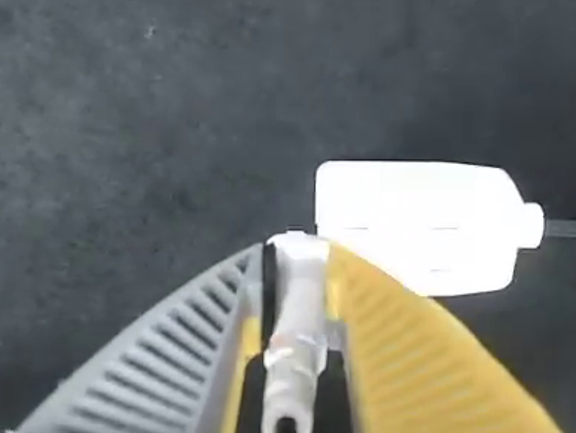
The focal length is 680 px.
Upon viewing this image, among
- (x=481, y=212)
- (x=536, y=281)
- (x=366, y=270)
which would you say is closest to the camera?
(x=366, y=270)

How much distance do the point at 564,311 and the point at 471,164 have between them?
57mm

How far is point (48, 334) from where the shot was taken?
0.676 ft

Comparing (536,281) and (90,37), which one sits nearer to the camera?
(90,37)

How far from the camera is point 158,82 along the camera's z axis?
0.165m

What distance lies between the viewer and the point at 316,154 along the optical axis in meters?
0.173

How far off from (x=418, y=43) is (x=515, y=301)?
82 millimetres

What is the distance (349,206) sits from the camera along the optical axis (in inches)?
5.94

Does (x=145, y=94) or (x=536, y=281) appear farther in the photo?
(x=536, y=281)

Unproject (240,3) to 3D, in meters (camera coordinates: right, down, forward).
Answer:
(-0.011, -0.050, 0.155)

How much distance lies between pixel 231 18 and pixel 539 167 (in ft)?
0.286

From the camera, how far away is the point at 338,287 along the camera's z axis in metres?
0.126

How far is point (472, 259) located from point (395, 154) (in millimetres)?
35

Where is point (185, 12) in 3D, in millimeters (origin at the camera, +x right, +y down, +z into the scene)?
(-24, -48, 156)

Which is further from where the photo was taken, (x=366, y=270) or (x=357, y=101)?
(x=357, y=101)

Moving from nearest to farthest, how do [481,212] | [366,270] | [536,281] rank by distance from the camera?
1. [366,270]
2. [481,212]
3. [536,281]

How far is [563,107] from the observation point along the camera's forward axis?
0.164 m

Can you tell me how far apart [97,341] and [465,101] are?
127 mm

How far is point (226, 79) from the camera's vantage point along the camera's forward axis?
0.164 meters

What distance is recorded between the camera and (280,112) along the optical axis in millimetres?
168

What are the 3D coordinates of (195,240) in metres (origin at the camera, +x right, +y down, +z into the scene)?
(-0.025, 0.006, 0.188)

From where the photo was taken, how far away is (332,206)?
152 mm

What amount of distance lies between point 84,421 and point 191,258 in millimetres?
102
